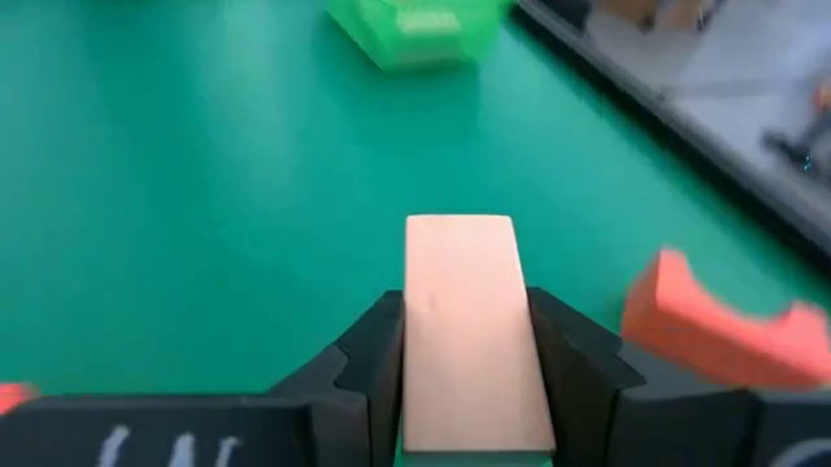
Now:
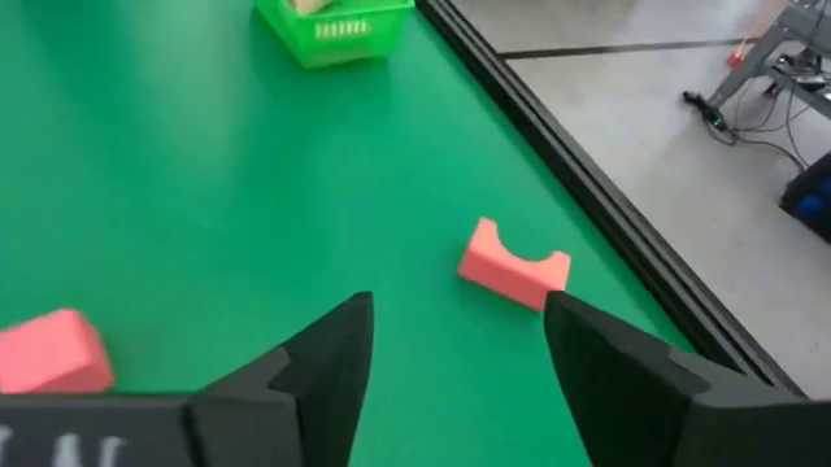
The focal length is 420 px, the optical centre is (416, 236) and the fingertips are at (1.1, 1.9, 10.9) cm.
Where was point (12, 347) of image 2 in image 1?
out of view
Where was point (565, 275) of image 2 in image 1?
[819, 346]
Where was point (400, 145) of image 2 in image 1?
[506, 160]
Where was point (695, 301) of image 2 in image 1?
out of view
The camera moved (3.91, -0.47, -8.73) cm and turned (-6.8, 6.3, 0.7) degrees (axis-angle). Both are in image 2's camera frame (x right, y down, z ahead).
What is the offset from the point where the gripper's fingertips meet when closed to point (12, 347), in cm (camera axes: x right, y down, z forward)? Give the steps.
Match in image 1: out of view, so can't triangulate
Estimated depth: about 17.2 cm
Right of the camera: about -16.8 cm
Down from the camera: about 4.6 cm
Offset = (right, down, depth) - fingertips = (-16.8, 4.6, 17.2) - (1.1, 1.9, 10.9) = (-17.9, 2.7, 6.3) cm
Is that point where the fingertips would close? no
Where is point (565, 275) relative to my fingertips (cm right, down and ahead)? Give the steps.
Match in image 1: (819, 346)
Lens distortion: small
With the camera's turn undone = (819, 346) rotated by (6.8, -6.3, -0.7) degrees = (732, 283)
Parallax in x = 732 - 565 = 167 px
Pixels from centre = 732 - 416 = 316 px
Depth = (focal length * move right - pixels from centre * move ahead) / parallax = (420 * 3.91 - 316 * (-8.73)) / 167 = (1642.2 - (-2758.68)) / 167 = 4400.88 / 167 = 26.4 cm
Right of the camera = (x - centre x) * depth / focal length = (565 - 416) * 26.4 / 420 = 9.4 cm
Down from the camera = (y - centre y) * depth / focal length = (275 - 236) * 26.4 / 420 = 2.5 cm
Offset = (right, down, depth) - fingertips = (9.4, 2.5, 26.4) - (1.1, 1.9, 10.9) = (8.3, 0.6, 15.5) cm
Is that point where the fingertips would close? no
